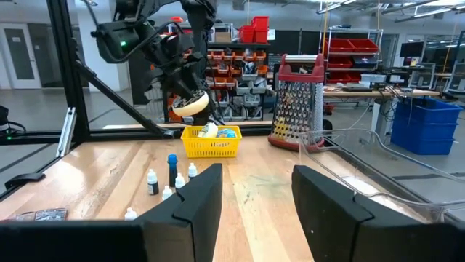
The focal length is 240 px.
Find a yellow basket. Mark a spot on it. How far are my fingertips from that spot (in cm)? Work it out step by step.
Where the fingertips would meet: at (254, 172), depth ~ 10.9 cm
Yellow basket: at (202, 148), depth ~ 59.4 cm
Forward = object depth - fingertip depth = 59.4 - 10.9 = 48.5 cm
Right of the fingertips ~ -8.5 cm
Down from the fingertips ~ 2.2 cm
Distance = sqrt(forward**2 + right**2 + down**2) = sqrt(48.5**2 + (-8.5)**2 + 2.2**2) = 49.3 cm
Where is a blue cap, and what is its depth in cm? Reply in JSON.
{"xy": [171, 157], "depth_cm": 45.7}
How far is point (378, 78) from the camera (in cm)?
262.0
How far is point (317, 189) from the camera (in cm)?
7.9
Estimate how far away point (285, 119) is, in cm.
65.8
